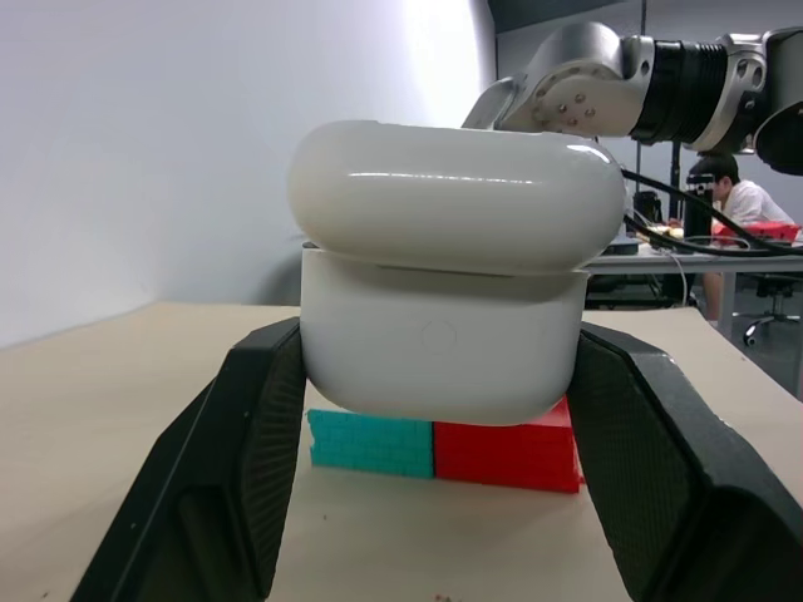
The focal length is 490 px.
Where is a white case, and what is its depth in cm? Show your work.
Pixel: (442, 302)
Endpoints: (301, 329), (575, 352)
Apparent span = √((575 − 301)² + (352 − 329)²) = 275 px
True span ≈ 4.9 cm
Distance from the camera = focal length × true span ÷ apparent span = 490 × 4.9 ÷ 275 = 8.7 cm
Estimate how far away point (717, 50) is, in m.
0.27
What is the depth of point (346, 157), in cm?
7.4
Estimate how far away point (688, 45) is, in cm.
26.8
